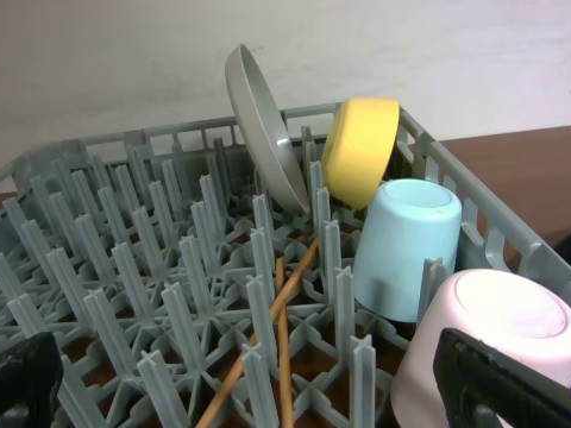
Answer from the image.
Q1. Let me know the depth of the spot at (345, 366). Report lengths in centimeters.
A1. 27

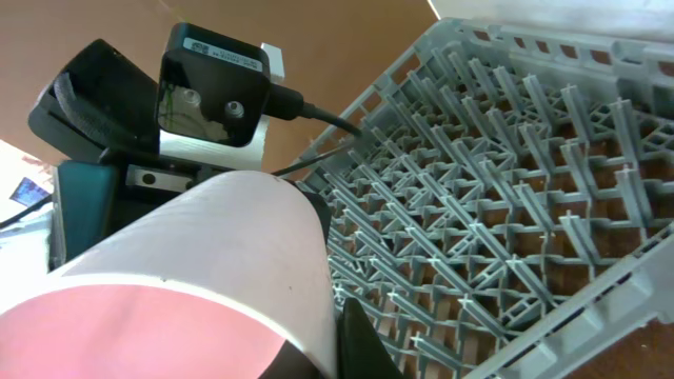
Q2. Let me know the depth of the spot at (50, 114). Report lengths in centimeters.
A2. 20

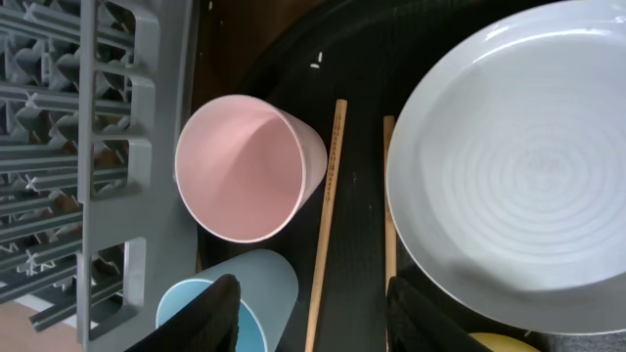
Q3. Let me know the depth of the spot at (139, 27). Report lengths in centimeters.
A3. 20

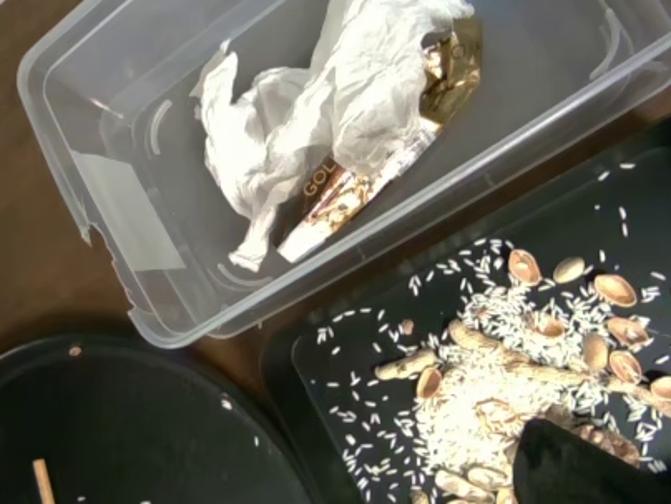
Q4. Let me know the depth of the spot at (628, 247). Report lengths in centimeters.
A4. 32

